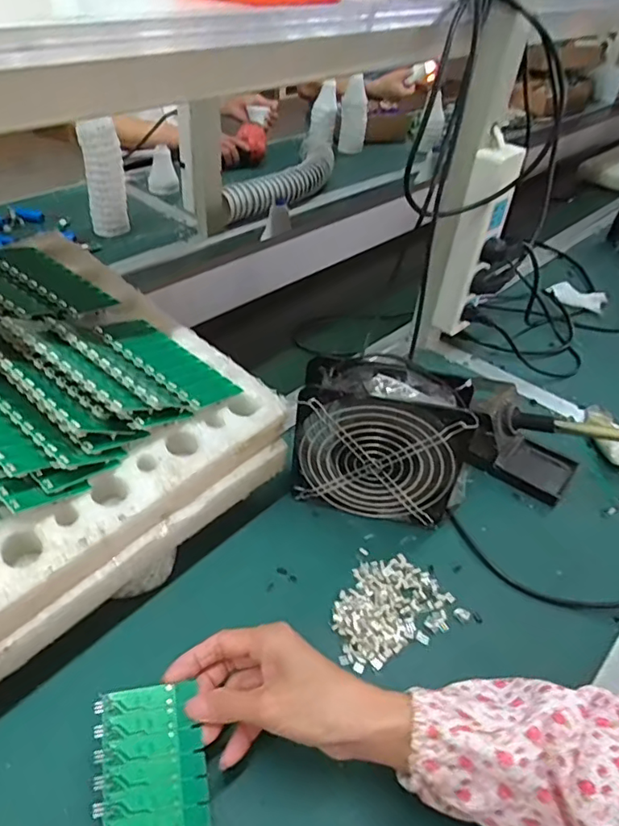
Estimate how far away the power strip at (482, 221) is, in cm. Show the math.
Opposite edges: (503, 135), (441, 333)
Physical size ≈ 25.4 cm
Apparent size = √((503 − 441)² + (333 − 135)²) = 207 px
Focal length ≈ 540 px
Distance = focal length × physical size / apparent size = 540 × 25.4 / 207 = 66.3 cm
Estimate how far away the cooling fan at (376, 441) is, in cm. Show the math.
Opposite edges: (295, 425), (479, 425)
Physical size ≈ 17.3 cm
Apparent size = 479 − 295 = 184 px
Distance = focal length × physical size / apparent size = 540 × 17.3 / 184 = 50.8 cm
